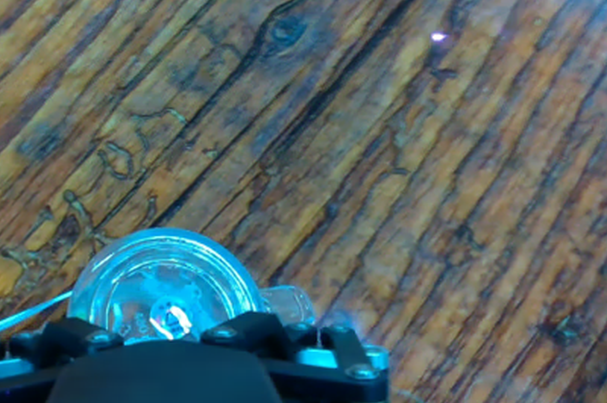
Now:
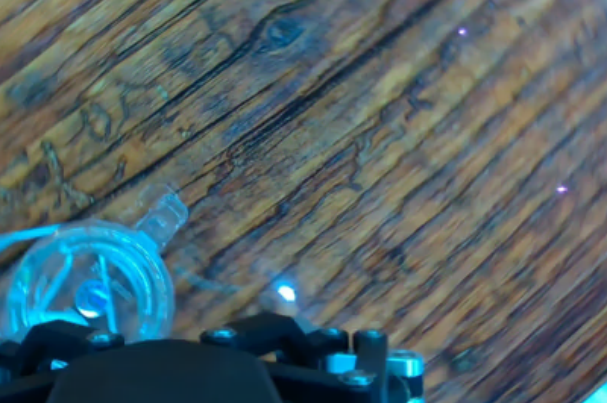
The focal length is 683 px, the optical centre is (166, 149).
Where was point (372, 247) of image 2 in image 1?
[436, 231]
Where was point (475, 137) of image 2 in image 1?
[508, 94]
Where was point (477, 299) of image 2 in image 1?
[560, 261]
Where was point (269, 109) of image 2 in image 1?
[291, 111]
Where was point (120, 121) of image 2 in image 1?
[141, 155]
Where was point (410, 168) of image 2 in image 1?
[452, 140]
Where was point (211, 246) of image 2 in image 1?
[266, 266]
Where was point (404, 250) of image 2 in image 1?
[470, 227]
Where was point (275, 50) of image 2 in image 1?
[283, 51]
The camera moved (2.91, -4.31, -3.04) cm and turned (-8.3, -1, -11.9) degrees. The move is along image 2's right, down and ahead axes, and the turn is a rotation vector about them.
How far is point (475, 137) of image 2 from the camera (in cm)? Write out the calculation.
In image 1: (508, 94)
Lens distortion: small
With the camera's turn undone = (508, 94) rotated by (8.3, 1, 11.9) degrees = (543, 68)
Parallax in y = 68 - 137 = -69 px
Pixels from centre = 68 - 149 = -81 px
Depth = (focal length * move down - pixels from centre * move ahead) / parallax = (683 * (-4.31) - (-81) * (-3.04)) / (-69) = (-2943.73 - 246.24) / (-69) = -3189.97 / (-69) = 46.2 cm
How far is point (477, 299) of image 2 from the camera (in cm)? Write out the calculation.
In image 1: (560, 261)
Lens distortion: small
With the camera's turn undone = (560, 261) rotated by (8.3, 1, 11.9) degrees = (546, 241)
Parallax in x = 546 - 477 = 69 px
Pixels from centre = 546 - 166 = 380 px
Depth = (focal length * move right - pixels from centre * move ahead) / parallax = (683 * 2.91 - 380 * (-3.04)) / 69 = (1987.53 - (-1155.2)) / 69 = 3142.73 / 69 = 45.5 cm
